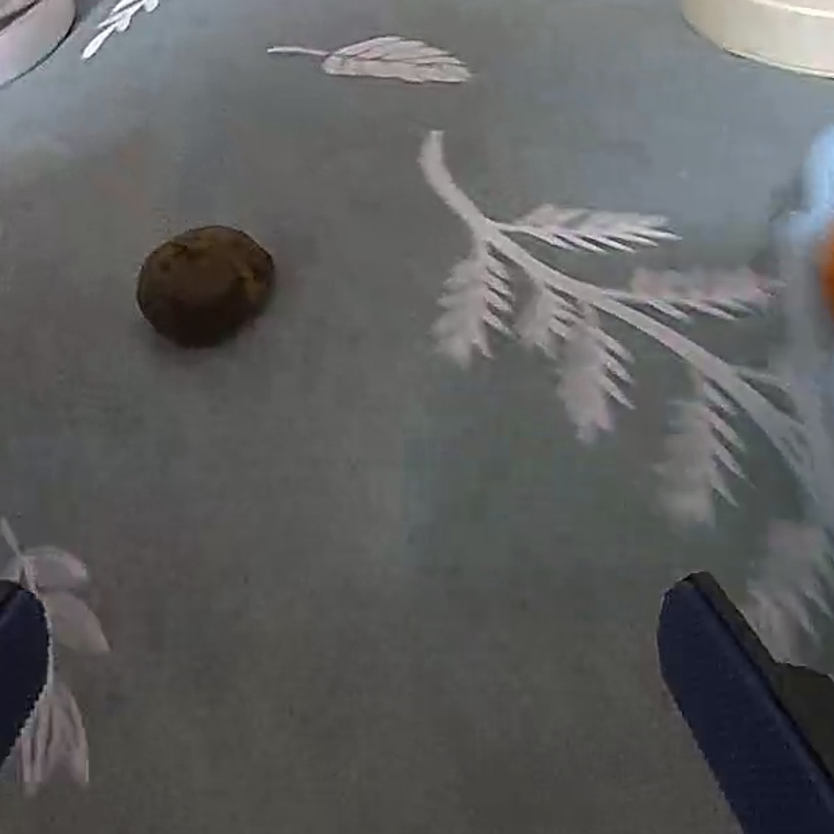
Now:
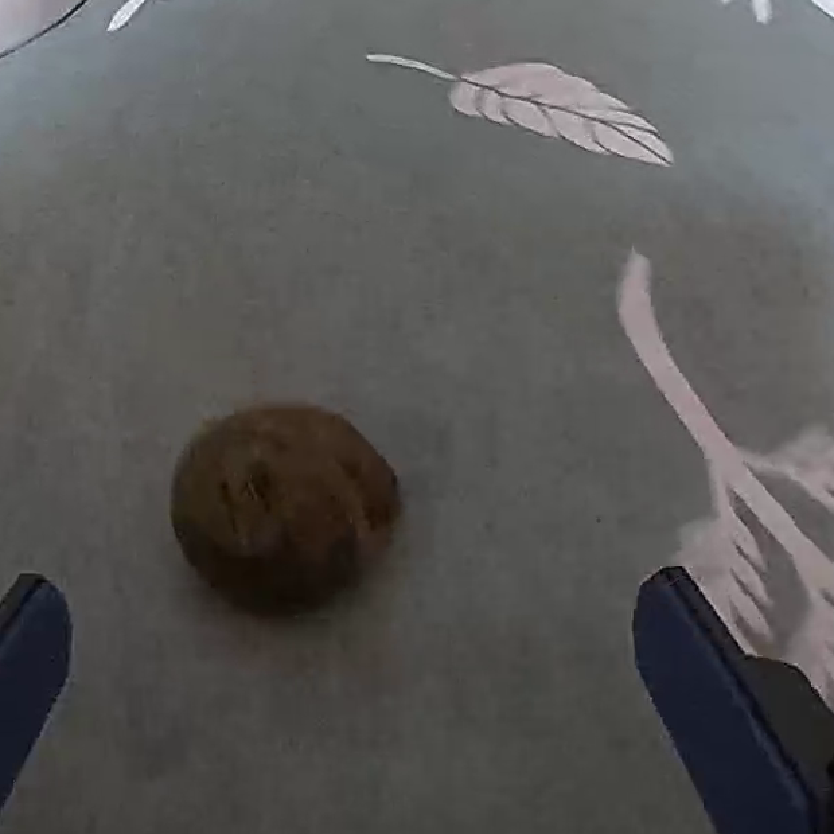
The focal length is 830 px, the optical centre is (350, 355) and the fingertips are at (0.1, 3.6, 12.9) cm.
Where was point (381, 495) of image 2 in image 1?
[261, 264]
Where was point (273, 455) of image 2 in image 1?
[192, 243]
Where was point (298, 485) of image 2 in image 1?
[207, 255]
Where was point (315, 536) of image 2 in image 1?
[219, 280]
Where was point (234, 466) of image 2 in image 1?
[169, 254]
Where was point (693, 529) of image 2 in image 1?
[461, 265]
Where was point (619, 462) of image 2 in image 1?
[419, 239]
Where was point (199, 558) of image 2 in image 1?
[152, 312]
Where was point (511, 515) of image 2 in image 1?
[348, 272]
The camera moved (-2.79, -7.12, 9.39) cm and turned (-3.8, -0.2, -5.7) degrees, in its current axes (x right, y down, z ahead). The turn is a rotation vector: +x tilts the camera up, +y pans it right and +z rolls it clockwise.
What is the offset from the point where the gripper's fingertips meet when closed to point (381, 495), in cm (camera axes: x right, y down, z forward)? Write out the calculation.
Same point in image 1: (261, 264)
Lens distortion: small
Without the rotation = (261, 264) rotated by (3.8, 0.2, 5.7) degrees = (275, 200)
Shift in y = 200 - 495 = -295 px
Pixels from centre = 200 - 355 = -155 px
Depth = (focal length * move down - pixels from centre * move ahead) / shift = (830 * (-7.12) - (-155) * 9.39) / (-295) = (-5909.6 - (-1455.45)) / (-295) = -4454.15 / (-295) = 15.1 cm
Right of the camera = (x - centre x) * depth / focal length = (381 - 350) * 15.1 / 830 = 0.6 cm
Down from the camera = (y - centre y) * depth / focal length = (495 - 355) * 15.1 / 830 = 2.5 cm
From the fingertips = (right, down, depth) - fingertips = (0.6, 2.5, 15.1) - (0.1, 3.6, 12.9) = (0.5, -1.1, 2.2) cm
Would closing now pinch that exact spot? no
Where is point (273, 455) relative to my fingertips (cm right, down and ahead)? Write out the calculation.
Same point in image 1: (192, 243)
Lens distortion: small
Without the rotation = (192, 243) rotated by (3.8, 0.2, 5.7) degrees = (208, 171)
Shift in y = 171 - 455 = -284 px
Pixels from centre = 171 - 355 = -184 px
Depth = (focal length * move down - pixels from centre * move ahead) / shift = (830 * (-7.12) - (-184) * 9.39) / (-284) = (-5909.6 - (-1727.76)) / (-284) = -4181.84 / (-284) = 14.7 cm
Right of the camera = (x - centre x) * depth / focal length = (273 - 350) * 14.7 / 830 = -1.4 cm
Down from the camera = (y - centre y) * depth / focal length = (455 - 355) * 14.7 / 830 = 1.8 cm
From the fingertips = (right, down, depth) - fingertips = (-1.4, 1.8, 14.7) - (0.1, 3.6, 12.9) = (-1.5, -1.8, 1.8) cm
Would closing now pinch that exact spot? no
